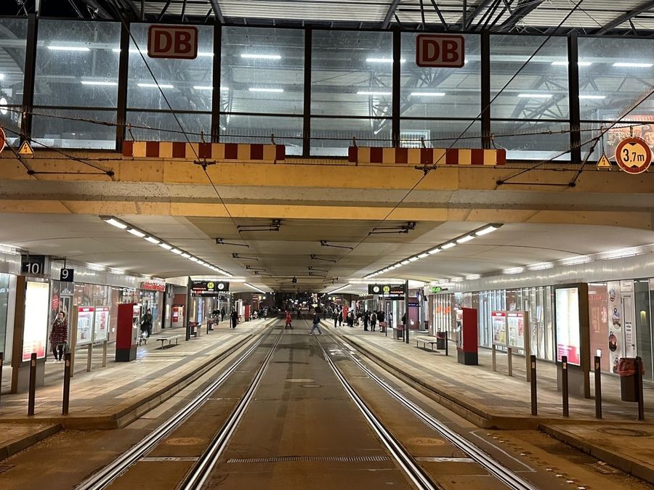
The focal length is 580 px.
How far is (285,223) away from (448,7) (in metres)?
7.99

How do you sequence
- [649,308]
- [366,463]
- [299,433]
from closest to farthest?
1. [366,463]
2. [299,433]
3. [649,308]

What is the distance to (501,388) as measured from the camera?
14208mm

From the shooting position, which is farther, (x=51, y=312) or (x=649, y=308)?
(x=51, y=312)

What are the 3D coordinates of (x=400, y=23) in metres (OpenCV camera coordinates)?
(2.29, -6.89, 18.16)

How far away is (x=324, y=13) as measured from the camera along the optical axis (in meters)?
17.0

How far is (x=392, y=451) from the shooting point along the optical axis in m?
8.08

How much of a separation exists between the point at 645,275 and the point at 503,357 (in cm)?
879

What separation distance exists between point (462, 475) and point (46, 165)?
393 inches

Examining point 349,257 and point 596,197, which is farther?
point 349,257

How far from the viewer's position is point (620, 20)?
17.1m

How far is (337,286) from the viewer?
54.9 meters

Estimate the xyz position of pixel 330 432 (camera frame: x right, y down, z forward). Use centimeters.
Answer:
(5, 301, 936)

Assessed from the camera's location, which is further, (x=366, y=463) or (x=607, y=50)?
(x=607, y=50)

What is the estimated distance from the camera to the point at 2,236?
54.4 ft

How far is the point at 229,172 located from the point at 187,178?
3.03ft

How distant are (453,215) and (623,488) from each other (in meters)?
8.25

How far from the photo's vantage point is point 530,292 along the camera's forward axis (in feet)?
80.5

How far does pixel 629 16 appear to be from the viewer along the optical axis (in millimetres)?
16605

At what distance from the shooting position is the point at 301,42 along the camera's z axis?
13657 millimetres

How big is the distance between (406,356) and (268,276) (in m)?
19.3

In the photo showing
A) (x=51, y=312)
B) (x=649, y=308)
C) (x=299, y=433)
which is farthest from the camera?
(x=51, y=312)

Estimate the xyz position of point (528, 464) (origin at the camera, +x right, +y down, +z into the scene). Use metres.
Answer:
(2.58, 2.81, 7.49)
